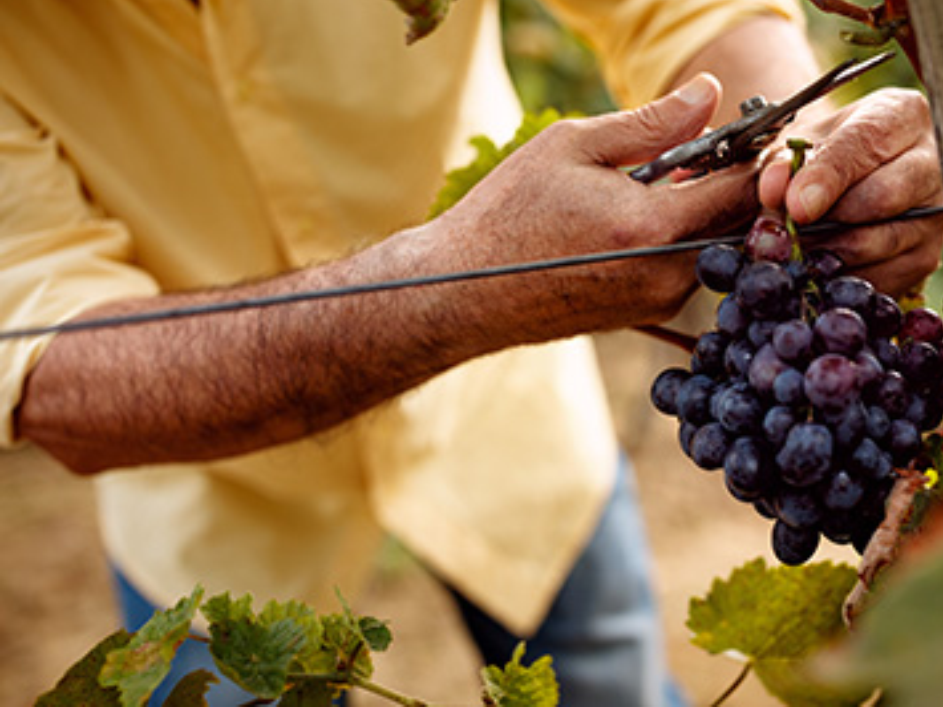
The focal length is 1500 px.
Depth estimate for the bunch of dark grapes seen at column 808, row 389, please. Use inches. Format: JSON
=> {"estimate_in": 27.1}
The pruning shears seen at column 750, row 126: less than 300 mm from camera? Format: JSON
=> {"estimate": false}
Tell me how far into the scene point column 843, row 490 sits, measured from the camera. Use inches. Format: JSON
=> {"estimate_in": 27.2}
